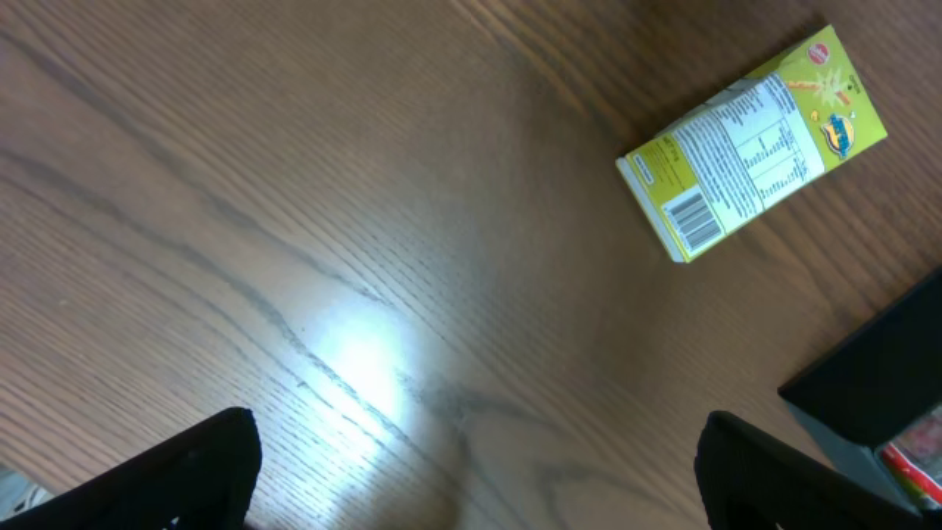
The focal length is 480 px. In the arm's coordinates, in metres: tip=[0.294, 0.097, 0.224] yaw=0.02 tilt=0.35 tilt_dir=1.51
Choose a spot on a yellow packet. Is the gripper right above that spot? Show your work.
Yellow packet: at (789, 122)
Spot straight below the gripper: (461, 276)
Offset right in the picture ≈ 0.197 m
Offset up in the picture ≈ 0.101 m
Picture right, in the arm's axes = (cos(yaw), sin(yaw)) = (cos(0.02), sin(0.02)) = (1.000, 0.020)
Picture up, in the arm's axes = (-sin(yaw), cos(yaw)) = (-0.020, 1.000)
Move = offset right × picture right + offset up × picture up = 0.197 × (1.000, 0.020) + 0.101 × (-0.020, 1.000) = (0.195, 0.105) m
Goal = tip + move = (0.294, 0.097) + (0.195, 0.105) = (0.489, 0.202) m
Length of the move = √(0.195² + 0.105²) = 0.221 m
Lined up (within 0.02 m)? 0.221 ≥ 0.02, so no
